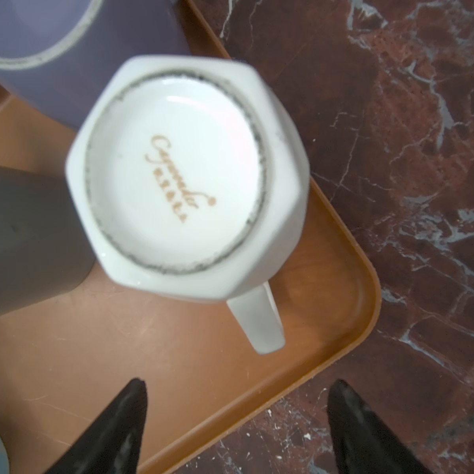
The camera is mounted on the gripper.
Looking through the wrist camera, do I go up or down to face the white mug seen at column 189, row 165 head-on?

Go up to aim at the white mug seen at column 189, row 165.

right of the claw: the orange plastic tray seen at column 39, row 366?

Nope.

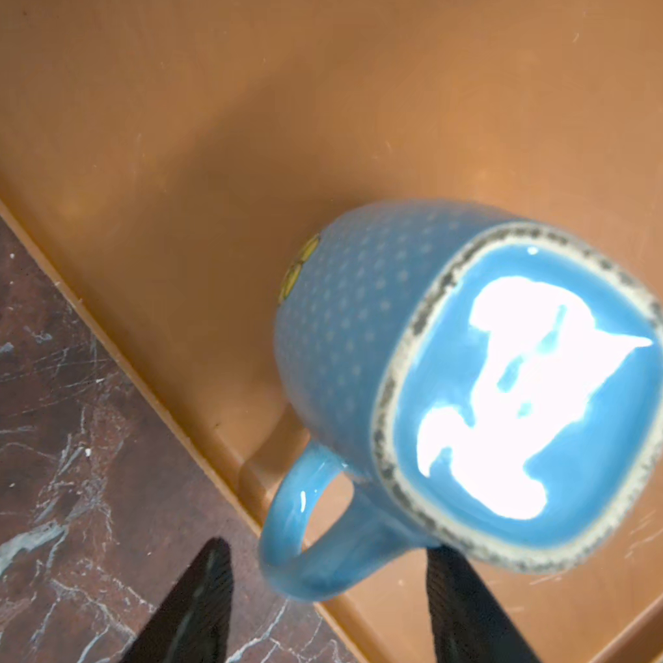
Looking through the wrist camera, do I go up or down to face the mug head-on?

Go up to aim at the mug.

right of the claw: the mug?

Yep.

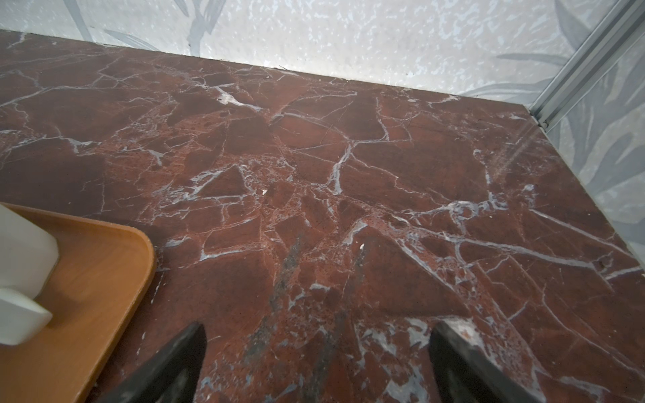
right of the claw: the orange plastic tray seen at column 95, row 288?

Nope.

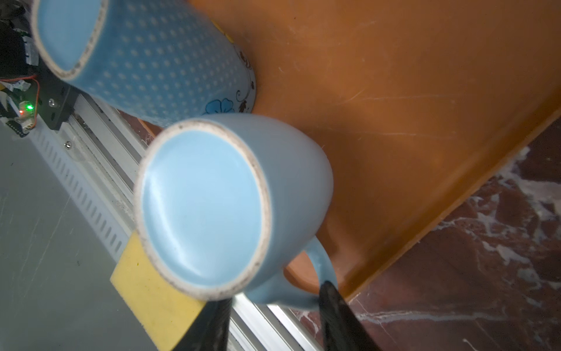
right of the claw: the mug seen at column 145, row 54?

Nope.

